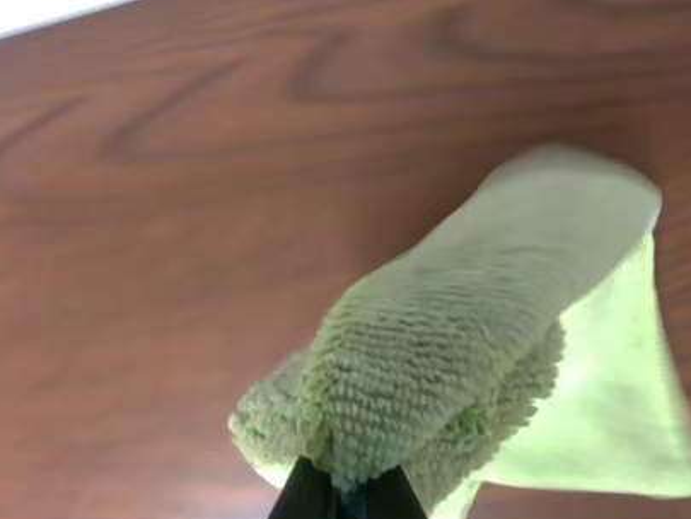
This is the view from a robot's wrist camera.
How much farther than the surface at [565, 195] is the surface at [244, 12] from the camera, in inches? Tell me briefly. Roughly 2.9 inches farther from the camera.
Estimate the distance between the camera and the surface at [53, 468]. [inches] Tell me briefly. Depth: 13.7 inches.
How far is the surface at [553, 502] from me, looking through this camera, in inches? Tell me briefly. The camera is 11.4 inches from the surface at [553, 502].
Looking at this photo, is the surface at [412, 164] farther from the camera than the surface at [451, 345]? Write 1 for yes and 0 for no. 1
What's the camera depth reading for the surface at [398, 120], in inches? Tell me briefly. The camera is 13.3 inches from the surface at [398, 120].
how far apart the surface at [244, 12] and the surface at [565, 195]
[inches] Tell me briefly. That's roughly 9.3 inches.
